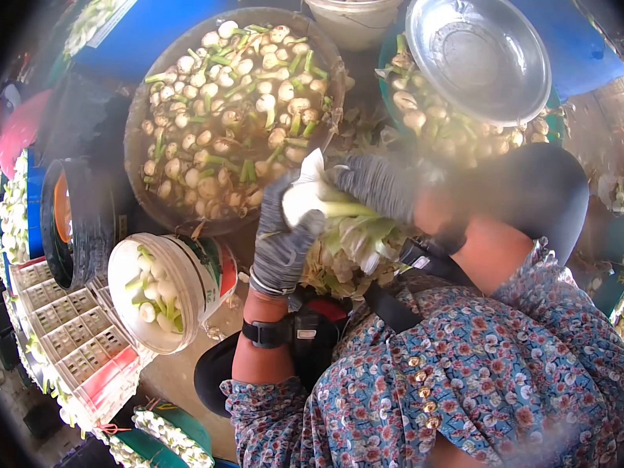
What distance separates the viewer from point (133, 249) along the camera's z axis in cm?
50.1

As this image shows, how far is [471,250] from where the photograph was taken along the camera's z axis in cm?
22.9

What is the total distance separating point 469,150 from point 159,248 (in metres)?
0.684

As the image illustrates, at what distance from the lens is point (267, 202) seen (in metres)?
0.275

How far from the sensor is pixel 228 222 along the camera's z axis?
52.7 centimetres

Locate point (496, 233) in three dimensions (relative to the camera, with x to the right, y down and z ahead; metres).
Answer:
(0.202, -0.002, 0.207)

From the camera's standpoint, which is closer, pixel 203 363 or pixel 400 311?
pixel 400 311

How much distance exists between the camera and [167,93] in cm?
48.0

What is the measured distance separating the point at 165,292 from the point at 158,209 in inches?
8.53

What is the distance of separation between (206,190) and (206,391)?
42.8 cm

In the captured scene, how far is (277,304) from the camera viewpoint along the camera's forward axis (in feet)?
0.905

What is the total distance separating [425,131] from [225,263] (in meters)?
0.598

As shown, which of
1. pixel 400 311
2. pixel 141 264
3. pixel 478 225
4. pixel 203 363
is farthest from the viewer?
pixel 141 264

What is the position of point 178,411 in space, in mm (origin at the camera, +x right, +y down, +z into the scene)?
(-818, 1037, 958)

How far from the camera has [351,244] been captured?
0.458m

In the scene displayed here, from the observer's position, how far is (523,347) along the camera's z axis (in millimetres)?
128

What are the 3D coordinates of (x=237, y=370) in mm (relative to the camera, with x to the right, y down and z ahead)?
(-107, 189, 283)

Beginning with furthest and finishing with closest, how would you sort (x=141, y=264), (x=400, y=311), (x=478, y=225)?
(x=141, y=264) → (x=400, y=311) → (x=478, y=225)

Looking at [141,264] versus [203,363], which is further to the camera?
[141,264]

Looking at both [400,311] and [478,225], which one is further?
[400,311]

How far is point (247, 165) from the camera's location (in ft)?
1.671

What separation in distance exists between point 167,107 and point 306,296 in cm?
67.0

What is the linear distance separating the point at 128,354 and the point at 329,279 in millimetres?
636
